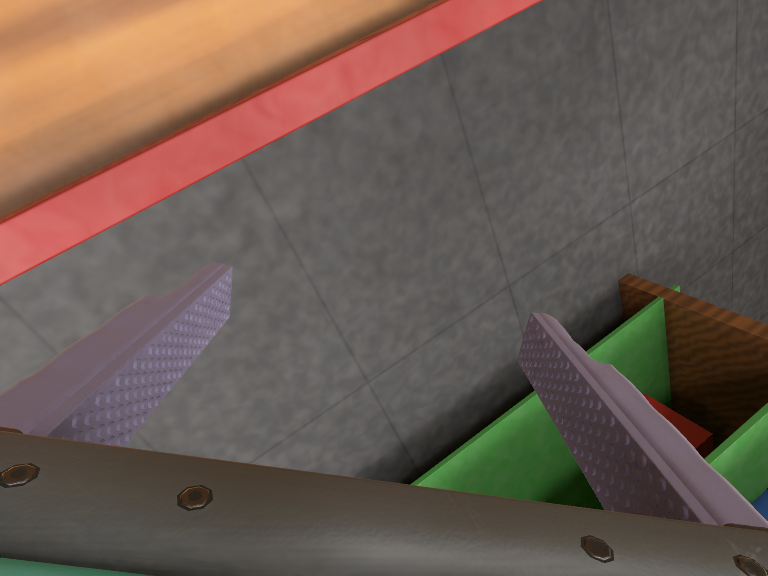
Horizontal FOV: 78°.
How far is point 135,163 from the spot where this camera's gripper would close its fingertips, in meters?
0.186

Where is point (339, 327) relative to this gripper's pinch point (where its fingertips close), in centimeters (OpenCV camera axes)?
(-13.2, 10.7, 122.4)

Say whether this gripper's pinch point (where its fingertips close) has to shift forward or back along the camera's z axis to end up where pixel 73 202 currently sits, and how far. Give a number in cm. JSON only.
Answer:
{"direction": "forward", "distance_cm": 7.0}

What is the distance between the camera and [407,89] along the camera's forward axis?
1.267 m

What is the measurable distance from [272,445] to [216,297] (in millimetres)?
1406

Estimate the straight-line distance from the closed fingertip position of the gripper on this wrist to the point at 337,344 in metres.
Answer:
1.260

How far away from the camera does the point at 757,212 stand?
87.62 inches

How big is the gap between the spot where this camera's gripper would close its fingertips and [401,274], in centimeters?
125.9

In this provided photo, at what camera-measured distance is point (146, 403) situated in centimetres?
13.1

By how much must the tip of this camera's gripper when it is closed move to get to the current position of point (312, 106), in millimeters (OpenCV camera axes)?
(-46, -133, 110)

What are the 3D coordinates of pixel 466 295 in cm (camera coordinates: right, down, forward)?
(27.9, 2.5, 161.1)

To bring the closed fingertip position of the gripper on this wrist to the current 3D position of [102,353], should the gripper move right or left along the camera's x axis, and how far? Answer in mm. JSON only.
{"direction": "left", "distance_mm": 67}

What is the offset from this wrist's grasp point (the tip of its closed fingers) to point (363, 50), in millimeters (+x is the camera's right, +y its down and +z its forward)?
(-12, -171, 112)

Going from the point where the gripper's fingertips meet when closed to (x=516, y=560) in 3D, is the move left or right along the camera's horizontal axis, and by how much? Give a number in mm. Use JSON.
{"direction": "right", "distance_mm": 20}

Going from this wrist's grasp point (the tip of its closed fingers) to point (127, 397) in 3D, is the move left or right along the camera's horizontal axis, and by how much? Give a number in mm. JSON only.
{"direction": "left", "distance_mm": 62}

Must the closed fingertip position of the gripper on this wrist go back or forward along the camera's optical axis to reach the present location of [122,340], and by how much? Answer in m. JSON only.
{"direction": "back", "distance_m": 0.083}

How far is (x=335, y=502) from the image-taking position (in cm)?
7.0

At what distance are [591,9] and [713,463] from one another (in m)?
1.338

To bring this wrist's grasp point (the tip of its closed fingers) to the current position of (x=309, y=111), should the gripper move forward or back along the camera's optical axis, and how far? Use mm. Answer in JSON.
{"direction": "forward", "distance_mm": 110}

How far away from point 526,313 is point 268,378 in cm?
96.3
